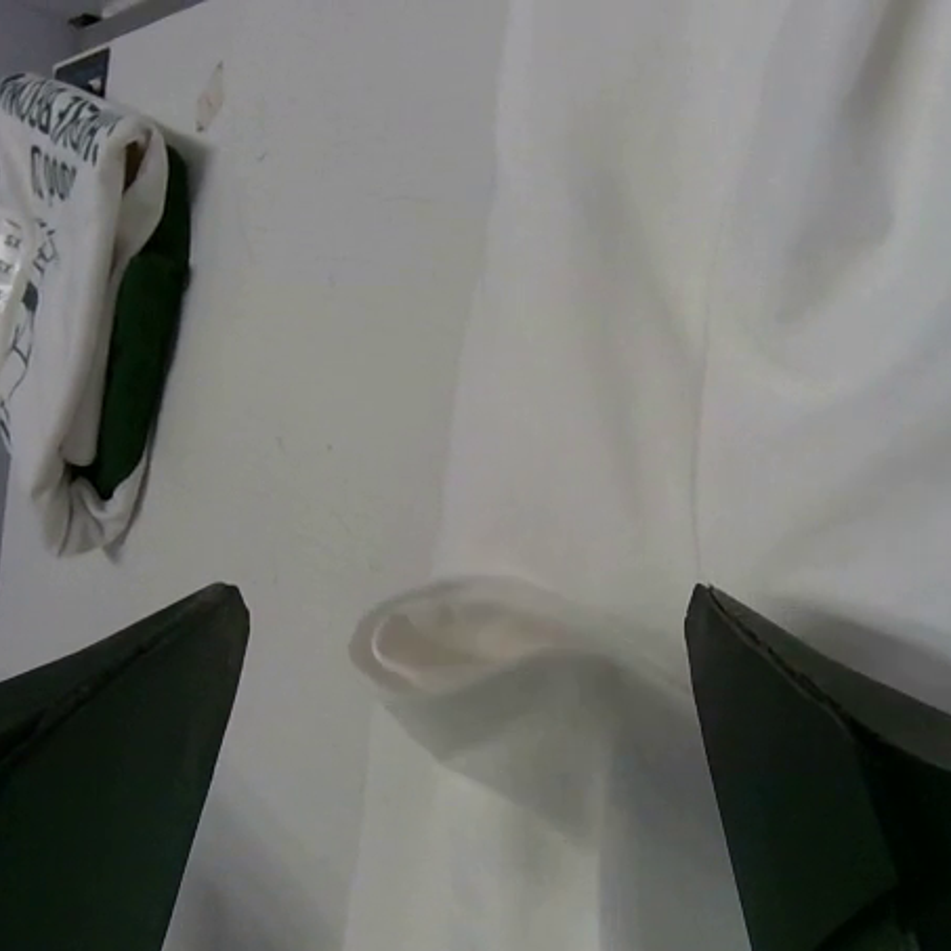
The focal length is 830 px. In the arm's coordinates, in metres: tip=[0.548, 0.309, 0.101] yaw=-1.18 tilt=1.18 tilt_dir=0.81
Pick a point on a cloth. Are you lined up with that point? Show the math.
Cloth: pixel (82, 183)
Spot straight below the gripper: (692, 611)
Offset right in the picture ≈ -0.309 m
Offset up in the picture ≈ 0.208 m
Picture right, in the arm's axes = (cos(yaw), sin(yaw)) = (cos(-1.18), sin(-1.18)) = (0.381, -0.925)
Picture up, in the arm's axes = (-sin(yaw), cos(yaw)) = (0.925, 0.381)
Move = offset right * picture right + offset up * picture up = -0.309 * (0.381, -0.925) + 0.208 * (0.925, 0.381) = (0.075, 0.365) m
Goal = tip + move = (0.548, 0.309) + (0.075, 0.365) = (0.623, 0.674) m
Distance to move = sqrt(0.075^2 + 0.365^2) = 0.373 m
Lined up (within 0.02 m)? 0.373 >= 0.02, so no
